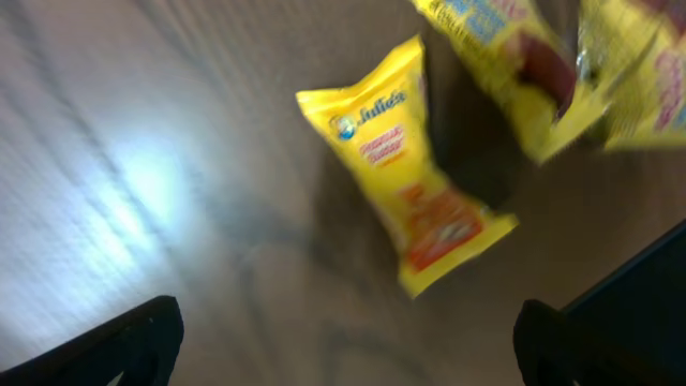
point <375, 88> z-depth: 16.1 centimeters
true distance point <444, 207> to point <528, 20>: 9.3 centimeters
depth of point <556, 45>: 15.4 centimeters
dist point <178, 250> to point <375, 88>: 13.2 centimeters
